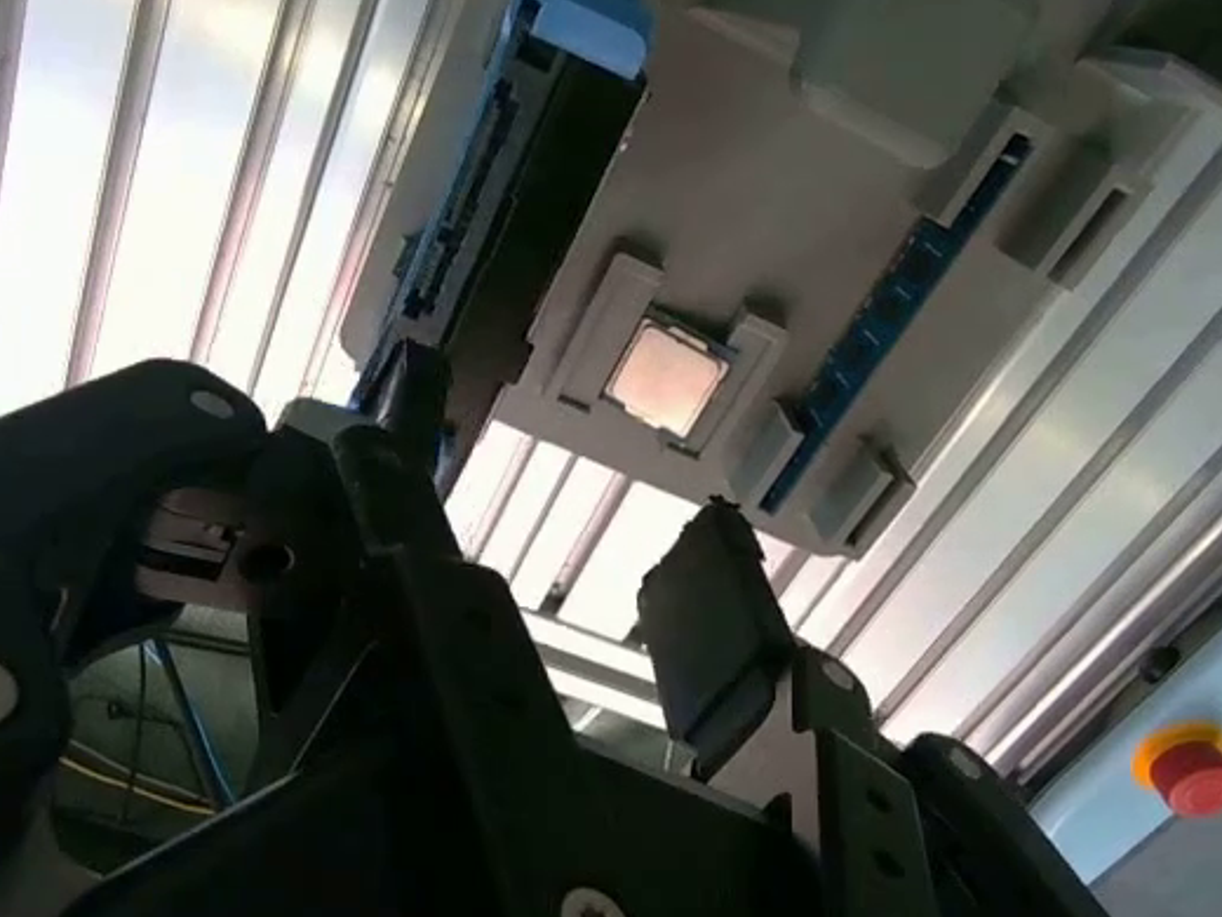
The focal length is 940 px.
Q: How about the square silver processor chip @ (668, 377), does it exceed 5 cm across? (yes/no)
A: No
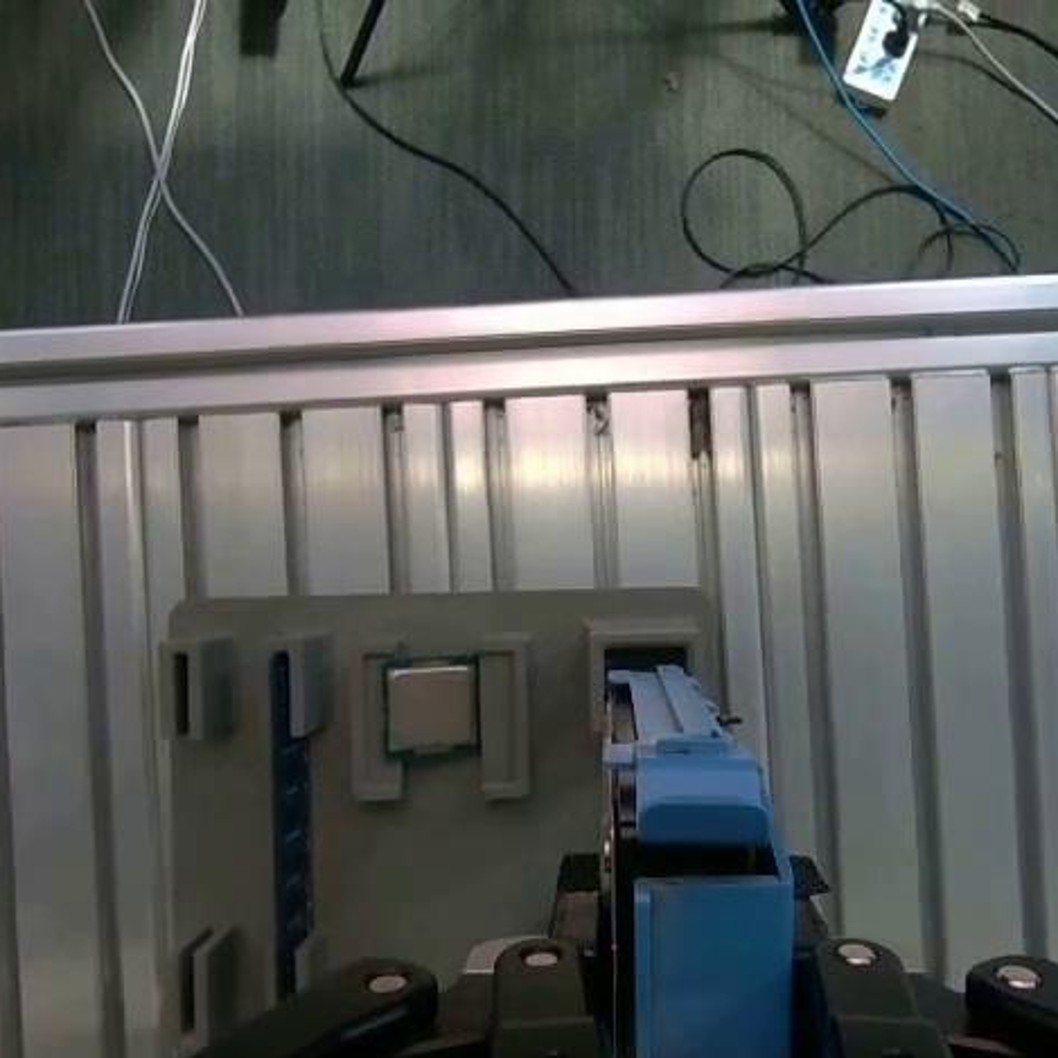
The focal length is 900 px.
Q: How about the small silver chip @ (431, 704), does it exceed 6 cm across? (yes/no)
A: No
